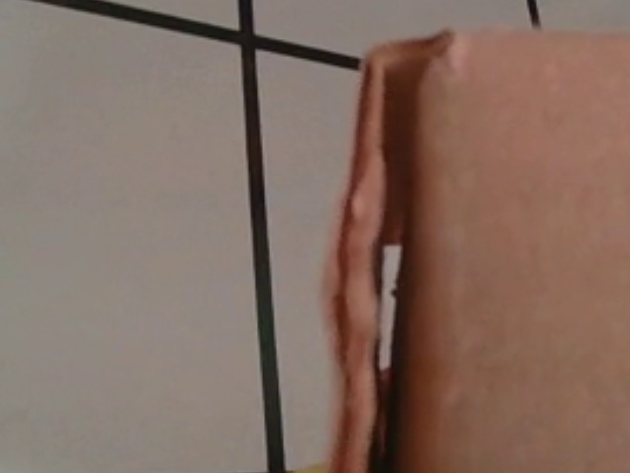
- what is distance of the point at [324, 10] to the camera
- 23.3 centimeters.
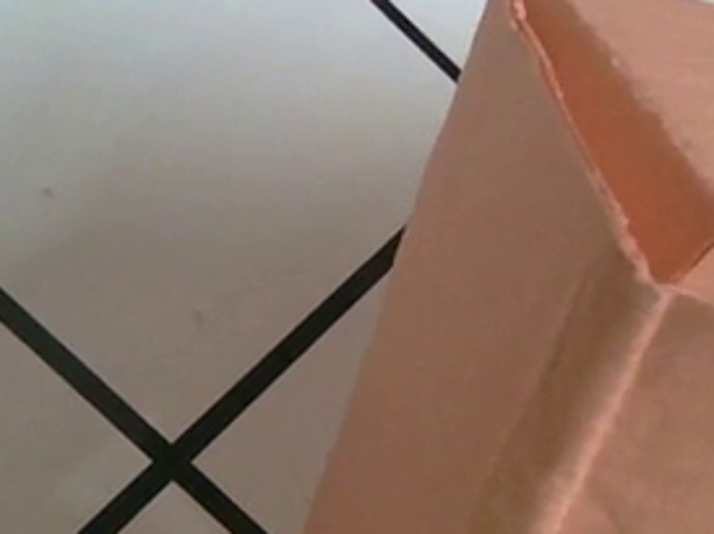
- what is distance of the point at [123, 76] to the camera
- 18.6 centimeters.
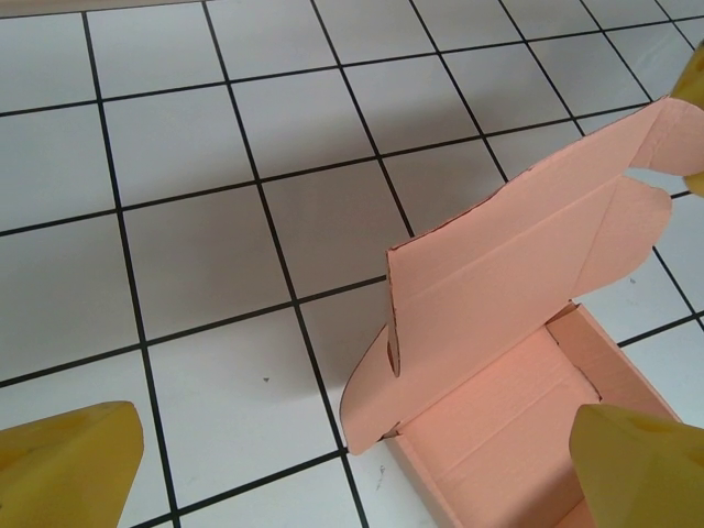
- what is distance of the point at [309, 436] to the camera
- 26.8 centimeters.
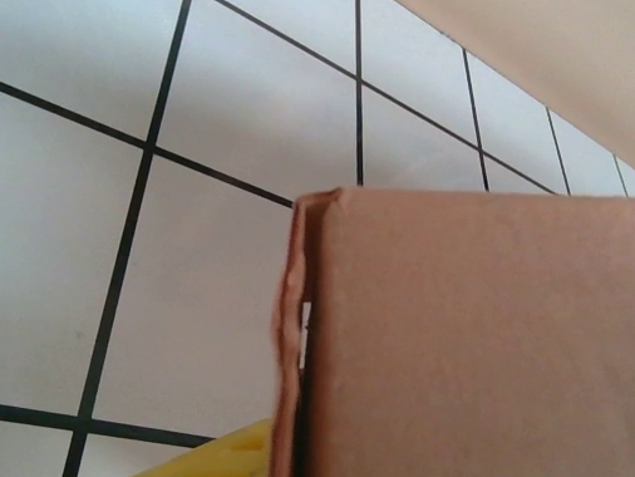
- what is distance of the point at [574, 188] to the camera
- 39.0 centimeters.
